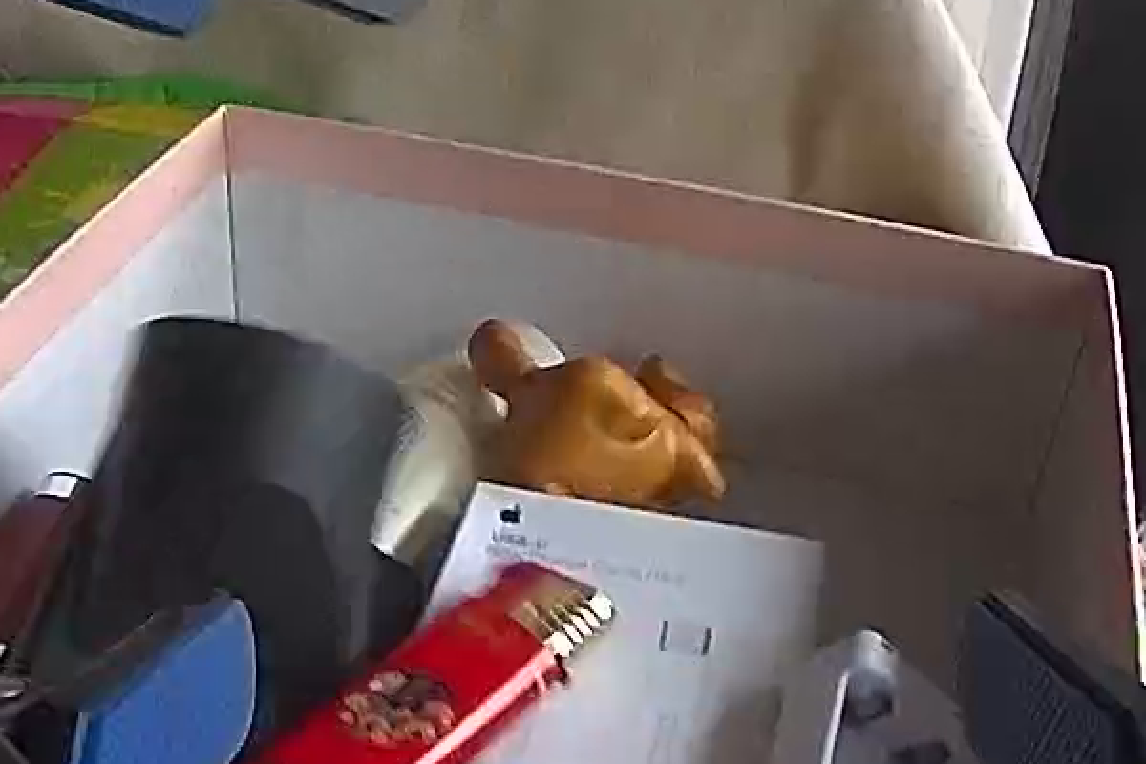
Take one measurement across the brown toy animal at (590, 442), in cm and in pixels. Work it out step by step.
Actual size ~ 2.7 cm
Edge pixels: (577, 497), (610, 360)
Apparent size = sqrt((610 - 577)**2 + (497 - 360)**2) = 141 px
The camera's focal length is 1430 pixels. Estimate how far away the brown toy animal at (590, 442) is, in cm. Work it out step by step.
Depth = focal length * actual size / apparent size = 1430 * 2.7 / 141 = 27.4 cm
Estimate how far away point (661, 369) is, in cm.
30.1
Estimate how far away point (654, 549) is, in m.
0.254
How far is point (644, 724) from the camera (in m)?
0.219
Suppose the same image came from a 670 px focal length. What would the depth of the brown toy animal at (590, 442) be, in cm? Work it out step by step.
Depth = focal length * actual size / apparent size = 670 * 2.7 / 141 = 12.8 cm
